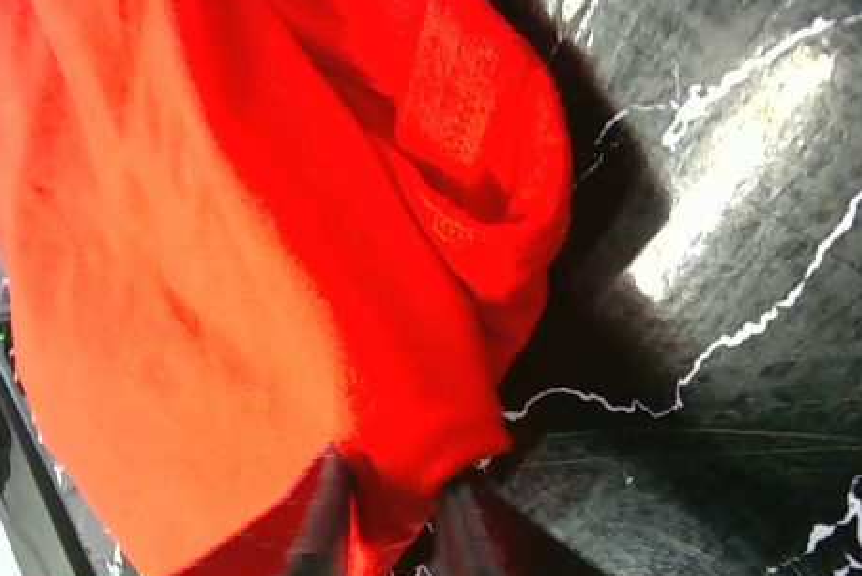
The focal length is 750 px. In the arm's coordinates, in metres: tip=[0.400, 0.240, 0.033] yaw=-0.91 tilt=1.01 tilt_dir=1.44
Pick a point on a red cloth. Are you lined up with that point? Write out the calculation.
Red cloth: at (272, 150)
Spot straight below the gripper: (475, 431)
Error right in the image ~ -0.025 m
Error up in the image ~ 0.060 m
Image right, in the arm's axes = (cos(yaw), sin(yaw)) = (cos(-0.91), sin(-0.91)) = (0.614, -0.790)
Image up, in the arm's axes = (-sin(yaw), cos(yaw)) = (0.790, 0.614)
Move = error right * image right + error up * image up = -0.025 * (0.614, -0.790) + 0.060 * (0.790, 0.614) = (0.032, 0.057) m
Target = tip + move = (0.400, 0.240) + (0.032, 0.057) = (0.432, 0.297) m
Distance to move = sqrt(0.032**2 + 0.057**2) = 0.065 m
Lined up (within 0.02 m)? 0.065 >= 0.02, so no
